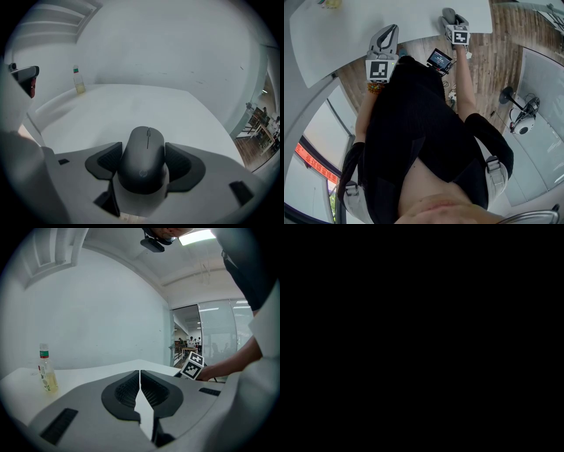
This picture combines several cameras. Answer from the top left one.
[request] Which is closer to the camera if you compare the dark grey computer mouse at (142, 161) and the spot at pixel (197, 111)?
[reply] the dark grey computer mouse at (142, 161)
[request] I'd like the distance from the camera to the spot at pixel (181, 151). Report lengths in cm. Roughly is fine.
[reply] 6 centimeters
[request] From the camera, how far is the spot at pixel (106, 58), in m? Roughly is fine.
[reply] 0.57 meters
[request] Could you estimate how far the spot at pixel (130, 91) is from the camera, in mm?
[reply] 383 millimeters
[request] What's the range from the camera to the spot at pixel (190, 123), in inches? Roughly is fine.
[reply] 7 inches
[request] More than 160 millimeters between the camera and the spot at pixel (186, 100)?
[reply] yes
